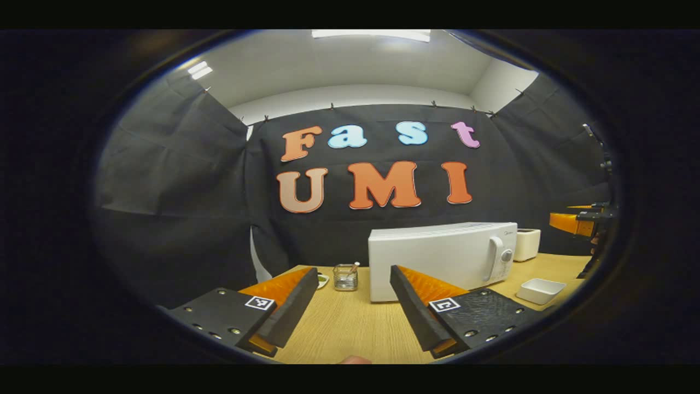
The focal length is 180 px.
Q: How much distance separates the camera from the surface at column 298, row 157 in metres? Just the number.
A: 1.041
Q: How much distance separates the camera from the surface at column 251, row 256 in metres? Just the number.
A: 0.971
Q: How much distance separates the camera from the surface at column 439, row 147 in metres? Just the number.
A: 0.927
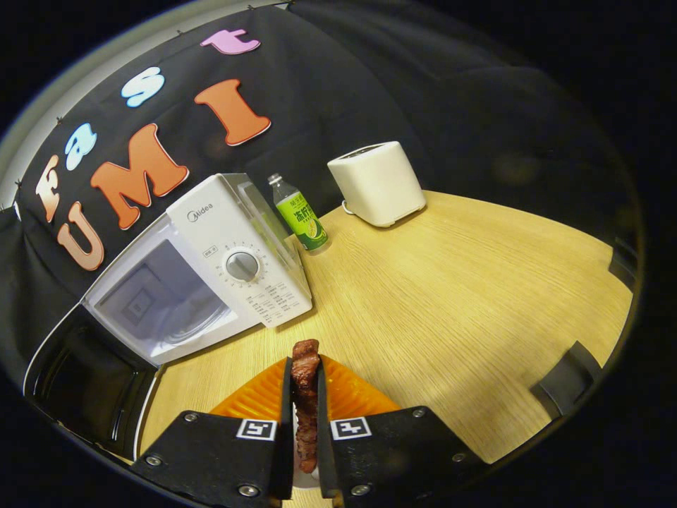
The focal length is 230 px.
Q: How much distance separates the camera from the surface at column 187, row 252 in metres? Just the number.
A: 0.254
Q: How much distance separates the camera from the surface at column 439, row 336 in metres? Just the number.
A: 0.200
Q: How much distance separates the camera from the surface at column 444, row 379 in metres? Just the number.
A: 0.155
